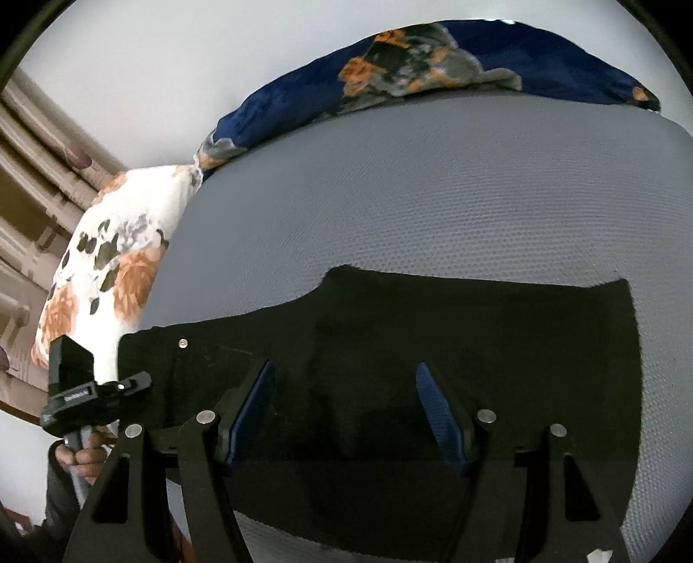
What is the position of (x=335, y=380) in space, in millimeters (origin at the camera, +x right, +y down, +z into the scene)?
(-8, 66, 195)

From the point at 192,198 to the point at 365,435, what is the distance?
0.604 meters

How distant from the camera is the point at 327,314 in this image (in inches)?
8.85

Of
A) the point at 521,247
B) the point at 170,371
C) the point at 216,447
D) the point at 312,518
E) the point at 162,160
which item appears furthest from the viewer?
the point at 162,160

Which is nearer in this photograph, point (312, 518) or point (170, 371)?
point (312, 518)

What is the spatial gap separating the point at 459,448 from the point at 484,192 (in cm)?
23.7

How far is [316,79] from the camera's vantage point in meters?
0.328

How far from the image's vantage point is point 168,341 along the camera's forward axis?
0.887 feet

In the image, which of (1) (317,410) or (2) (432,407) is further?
(1) (317,410)

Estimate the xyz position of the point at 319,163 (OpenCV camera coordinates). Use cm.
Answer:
(-3.7, -18.7, 34.8)

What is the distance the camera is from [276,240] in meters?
0.312

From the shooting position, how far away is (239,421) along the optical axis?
75 mm

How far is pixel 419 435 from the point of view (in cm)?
15.6

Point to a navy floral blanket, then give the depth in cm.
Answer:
(433,78), 28.4 cm

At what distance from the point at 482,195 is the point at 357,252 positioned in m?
0.137

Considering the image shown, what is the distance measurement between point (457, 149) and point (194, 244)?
1.425 feet

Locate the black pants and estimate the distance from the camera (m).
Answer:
(433, 347), 0.182 m

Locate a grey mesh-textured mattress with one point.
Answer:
[433, 195]

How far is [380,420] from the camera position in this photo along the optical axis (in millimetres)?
170

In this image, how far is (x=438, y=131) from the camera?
0.931ft

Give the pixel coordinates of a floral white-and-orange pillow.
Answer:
[108, 269]
